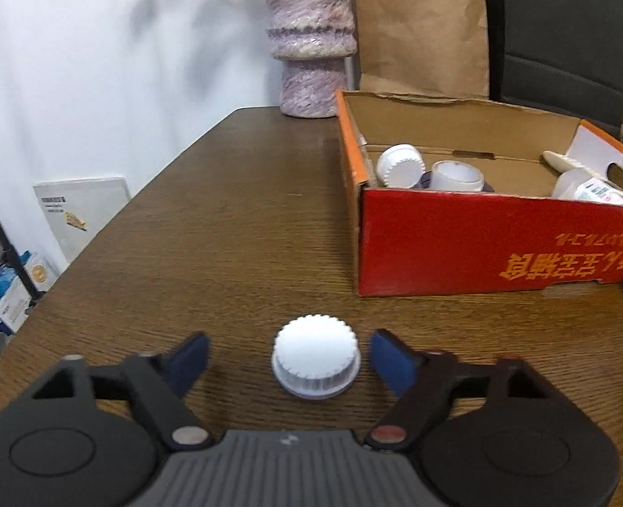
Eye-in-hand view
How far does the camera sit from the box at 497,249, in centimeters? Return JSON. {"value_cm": 16.7}
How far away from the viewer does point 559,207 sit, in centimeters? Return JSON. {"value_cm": 14.6}
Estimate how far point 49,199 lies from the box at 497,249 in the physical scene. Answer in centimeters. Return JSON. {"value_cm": 114.9}
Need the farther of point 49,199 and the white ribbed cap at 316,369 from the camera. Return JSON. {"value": "point 49,199"}
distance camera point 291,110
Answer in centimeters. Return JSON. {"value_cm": 49.0}
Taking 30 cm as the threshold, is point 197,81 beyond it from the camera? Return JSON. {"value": true}
